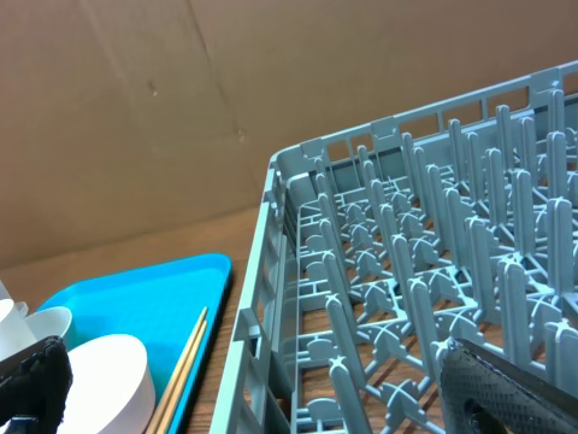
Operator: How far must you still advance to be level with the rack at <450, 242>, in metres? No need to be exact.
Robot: 0.22m in the pointing direction.
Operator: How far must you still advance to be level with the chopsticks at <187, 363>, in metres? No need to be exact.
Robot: 0.20m in the pointing direction.
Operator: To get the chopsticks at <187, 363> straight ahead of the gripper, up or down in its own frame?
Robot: It's down.
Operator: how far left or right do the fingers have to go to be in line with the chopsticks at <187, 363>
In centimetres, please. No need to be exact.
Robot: Close to 6cm left.
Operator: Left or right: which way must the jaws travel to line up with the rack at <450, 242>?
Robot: Right!
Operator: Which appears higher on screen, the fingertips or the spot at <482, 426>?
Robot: In the shot, the fingertips appear higher than the spot at <482, 426>.
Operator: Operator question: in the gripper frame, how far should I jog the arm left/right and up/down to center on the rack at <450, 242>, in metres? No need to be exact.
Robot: The gripper should go 0.17m right and 0.09m down.
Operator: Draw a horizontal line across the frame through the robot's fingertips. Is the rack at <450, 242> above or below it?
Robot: The rack at <450, 242> appears above the robot's fingertips in the frame.
